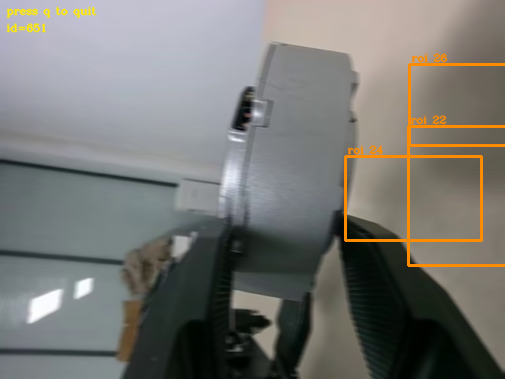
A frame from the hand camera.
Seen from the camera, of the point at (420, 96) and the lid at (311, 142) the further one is the point at (420, 96).
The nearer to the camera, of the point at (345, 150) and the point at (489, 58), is the point at (345, 150).
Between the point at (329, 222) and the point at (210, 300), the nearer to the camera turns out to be the point at (210, 300).
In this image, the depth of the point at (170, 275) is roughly 3 in.
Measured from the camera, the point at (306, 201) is 3 in away.
